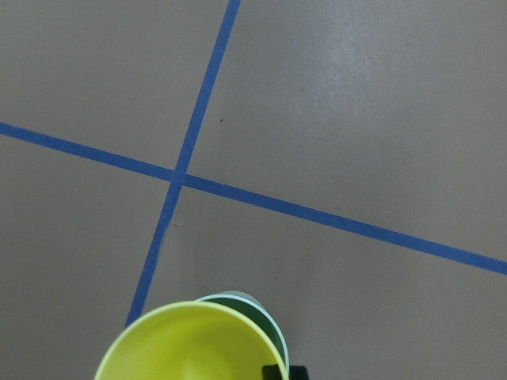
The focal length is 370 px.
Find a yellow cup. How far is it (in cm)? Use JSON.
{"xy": [188, 340], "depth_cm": 20.5}
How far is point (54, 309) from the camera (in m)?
0.295
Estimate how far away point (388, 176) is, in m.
0.304
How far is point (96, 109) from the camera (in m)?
0.315
